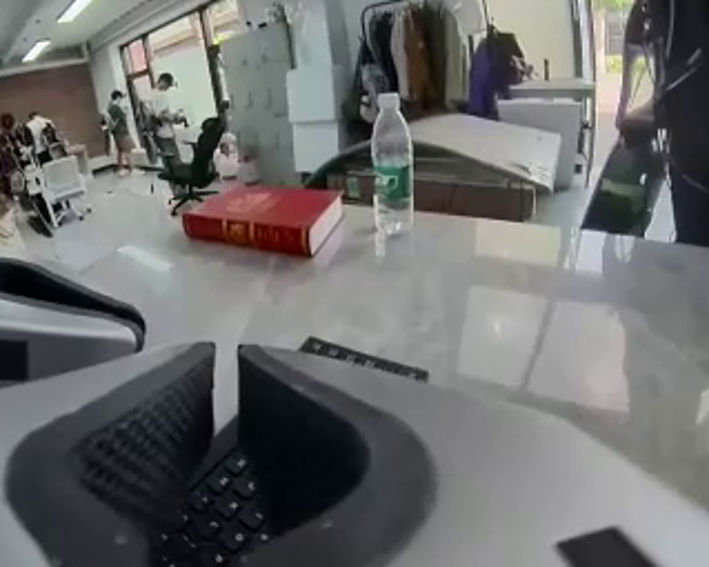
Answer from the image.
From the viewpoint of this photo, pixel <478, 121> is 7 ft away.
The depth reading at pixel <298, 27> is 8 ft.
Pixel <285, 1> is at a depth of 9 ft.
